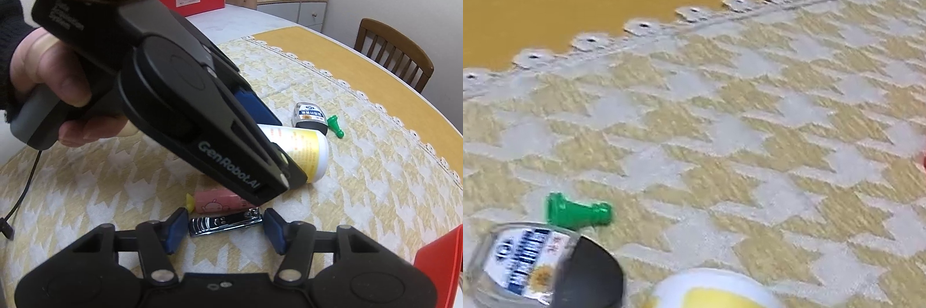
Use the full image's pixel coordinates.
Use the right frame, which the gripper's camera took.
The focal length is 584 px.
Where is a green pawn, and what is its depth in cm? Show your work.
Pixel: (579, 212)
Edge pixels: (545, 207), (613, 221)
Size in pixels = sqrt((613 - 545)**2 + (221 - 207)**2) = 69 px
True size ~ 2.7 cm
Distance from the camera = focal length * true size / size in pixels = 584 * 2.7 / 69 = 22.9 cm
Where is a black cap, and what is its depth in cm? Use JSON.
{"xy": [591, 286], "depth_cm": 19.3}
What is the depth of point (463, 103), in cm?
26.6
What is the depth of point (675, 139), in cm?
26.4
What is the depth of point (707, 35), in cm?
32.8
